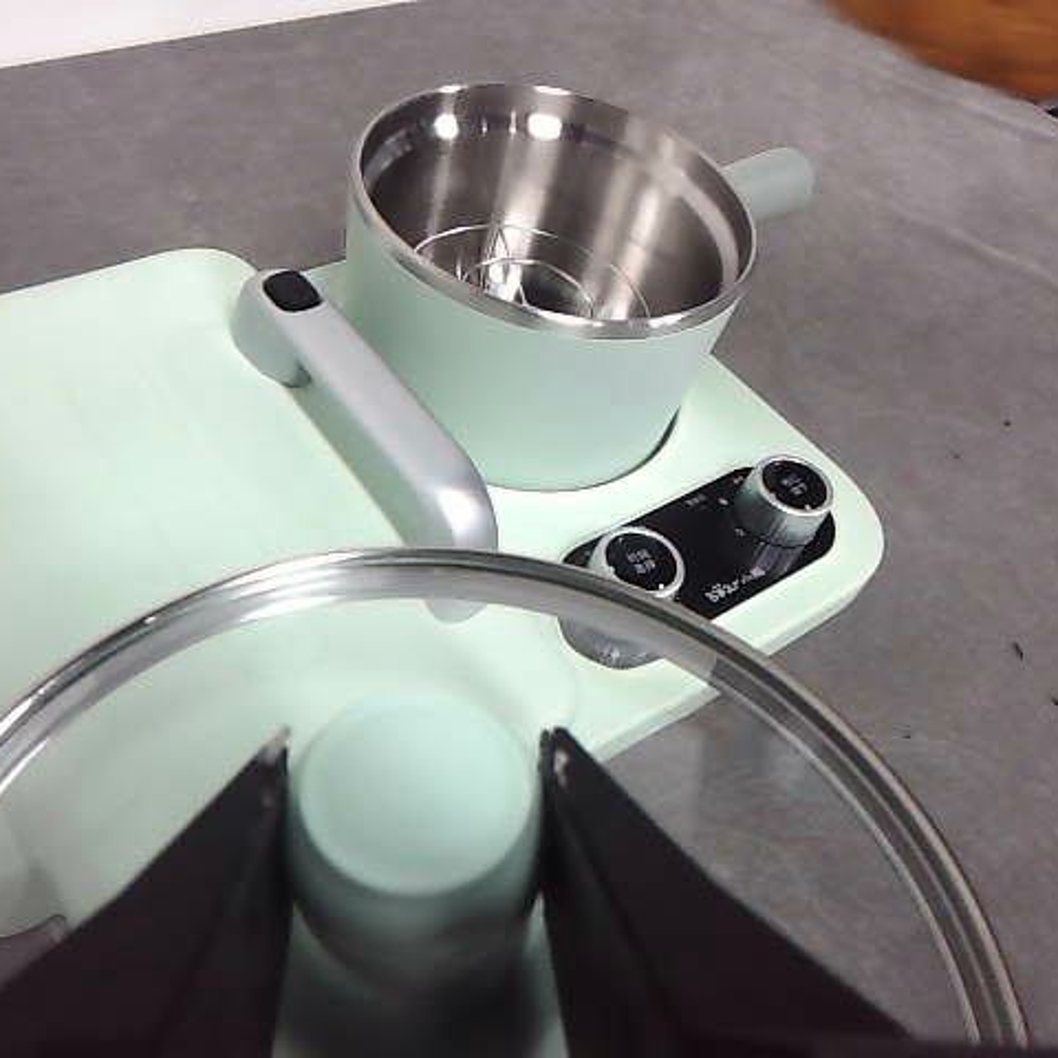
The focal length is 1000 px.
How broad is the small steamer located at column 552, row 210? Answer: 14.2 cm
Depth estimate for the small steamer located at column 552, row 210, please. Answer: 44.8 cm
